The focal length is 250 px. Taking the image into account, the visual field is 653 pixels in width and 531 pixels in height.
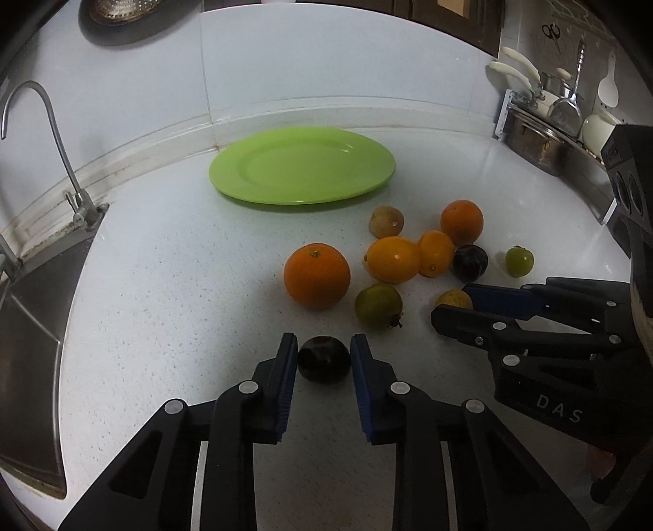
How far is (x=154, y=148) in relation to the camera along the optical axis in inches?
11.65

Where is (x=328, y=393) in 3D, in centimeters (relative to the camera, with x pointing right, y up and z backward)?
(0.3, -6.3, -12.6)

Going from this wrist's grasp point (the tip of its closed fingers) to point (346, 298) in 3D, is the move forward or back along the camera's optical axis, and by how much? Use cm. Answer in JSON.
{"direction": "forward", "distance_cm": 3.6}

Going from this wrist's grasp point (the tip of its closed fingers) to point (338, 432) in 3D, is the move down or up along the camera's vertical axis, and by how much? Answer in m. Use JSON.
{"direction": "down", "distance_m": 0.046}

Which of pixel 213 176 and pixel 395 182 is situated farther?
pixel 395 182

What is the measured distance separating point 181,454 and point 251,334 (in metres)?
0.098

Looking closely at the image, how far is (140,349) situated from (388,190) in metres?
0.273

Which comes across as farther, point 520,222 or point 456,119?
point 456,119

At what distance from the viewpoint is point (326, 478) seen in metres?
0.095

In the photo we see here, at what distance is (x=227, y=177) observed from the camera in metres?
0.244

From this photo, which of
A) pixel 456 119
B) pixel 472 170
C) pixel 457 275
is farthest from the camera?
pixel 456 119

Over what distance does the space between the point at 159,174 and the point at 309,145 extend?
0.770 ft

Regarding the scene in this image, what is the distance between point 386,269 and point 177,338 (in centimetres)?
14.5

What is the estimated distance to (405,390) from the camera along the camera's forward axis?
0.075 metres

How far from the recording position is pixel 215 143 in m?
0.340

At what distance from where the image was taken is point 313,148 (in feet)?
1.037

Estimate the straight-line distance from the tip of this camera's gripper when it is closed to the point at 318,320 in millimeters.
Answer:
26

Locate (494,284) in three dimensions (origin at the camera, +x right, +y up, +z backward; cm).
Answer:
(14.4, -0.6, -17.6)

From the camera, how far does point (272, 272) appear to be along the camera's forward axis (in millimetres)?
179

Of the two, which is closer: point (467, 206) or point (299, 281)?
point (299, 281)

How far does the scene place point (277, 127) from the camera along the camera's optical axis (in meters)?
0.362

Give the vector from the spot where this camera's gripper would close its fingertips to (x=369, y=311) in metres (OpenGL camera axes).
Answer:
(0.026, 0.016, -0.007)

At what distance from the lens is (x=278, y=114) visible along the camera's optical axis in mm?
347

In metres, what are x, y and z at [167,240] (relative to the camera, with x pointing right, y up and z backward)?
(-0.147, 0.034, -0.203)

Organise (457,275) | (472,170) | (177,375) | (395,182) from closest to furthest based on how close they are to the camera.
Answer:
(177,375), (457,275), (395,182), (472,170)

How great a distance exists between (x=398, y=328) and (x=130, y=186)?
0.415 m

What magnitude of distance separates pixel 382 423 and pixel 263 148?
1.127 feet
